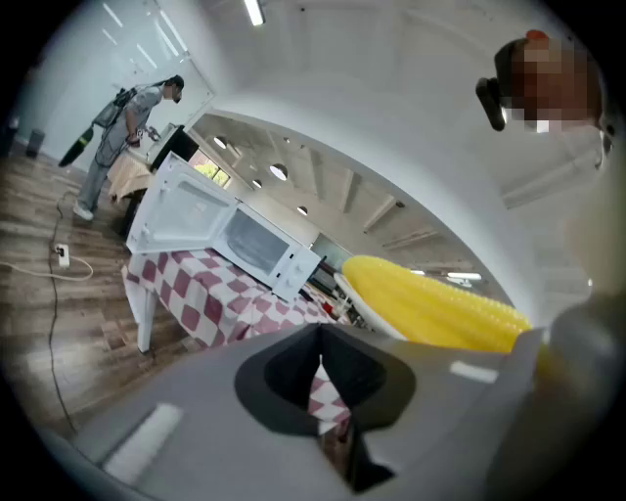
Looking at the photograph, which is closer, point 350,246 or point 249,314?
point 249,314

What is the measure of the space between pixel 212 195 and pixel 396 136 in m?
2.013

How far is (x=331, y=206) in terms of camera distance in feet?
16.877

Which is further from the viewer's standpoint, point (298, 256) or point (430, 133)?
point (430, 133)

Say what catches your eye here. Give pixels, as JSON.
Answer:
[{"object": "corn", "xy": [429, 304]}]

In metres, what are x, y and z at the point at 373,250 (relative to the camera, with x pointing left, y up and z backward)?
(-2.080, 0.006, -5.086)

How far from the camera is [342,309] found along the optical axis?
0.840m

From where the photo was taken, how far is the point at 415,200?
139.0cm

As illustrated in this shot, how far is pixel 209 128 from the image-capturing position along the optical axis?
3096 mm

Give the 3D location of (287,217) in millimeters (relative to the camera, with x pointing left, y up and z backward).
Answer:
(1005, 1204, -5177)

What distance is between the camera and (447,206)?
1326 millimetres

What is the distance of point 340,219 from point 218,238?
487.8 cm

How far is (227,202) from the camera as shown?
1.607ft

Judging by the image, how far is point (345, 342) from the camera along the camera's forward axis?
7.7 cm

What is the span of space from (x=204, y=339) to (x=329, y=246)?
5.009m

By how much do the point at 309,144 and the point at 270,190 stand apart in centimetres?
396.8

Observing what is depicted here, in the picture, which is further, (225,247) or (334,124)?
(334,124)

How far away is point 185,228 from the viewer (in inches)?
14.64
